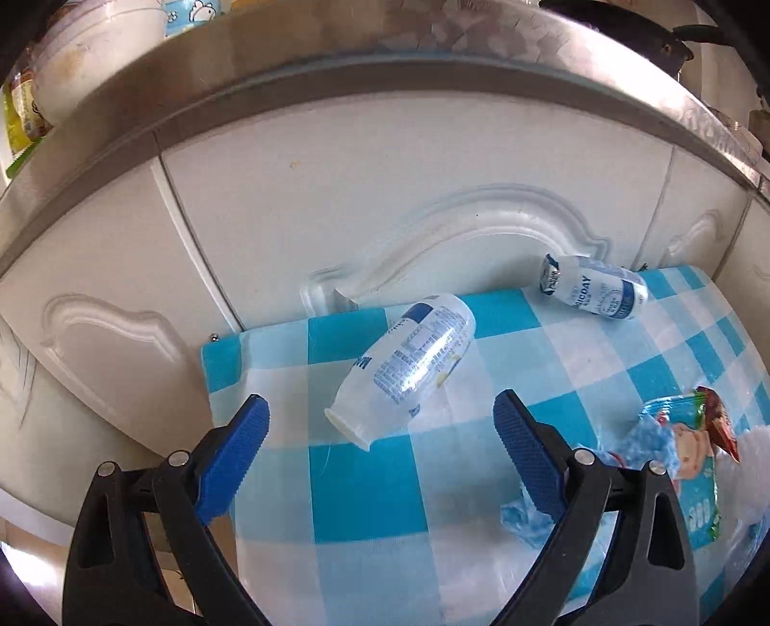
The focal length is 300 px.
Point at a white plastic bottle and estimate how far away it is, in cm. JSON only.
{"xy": [386, 385], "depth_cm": 13.3}
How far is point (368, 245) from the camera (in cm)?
18.9
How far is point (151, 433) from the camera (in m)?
0.373
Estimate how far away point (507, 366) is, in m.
0.177
